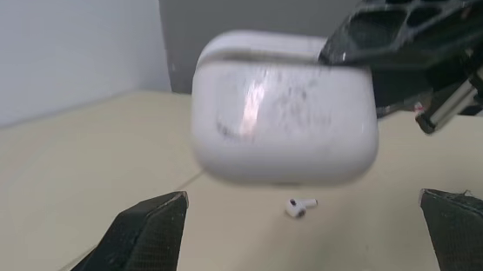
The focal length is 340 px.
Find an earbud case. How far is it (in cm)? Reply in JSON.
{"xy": [279, 117], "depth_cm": 8.3}
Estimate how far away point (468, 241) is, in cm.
7.6
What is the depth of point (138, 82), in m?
0.811
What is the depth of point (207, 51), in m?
0.090
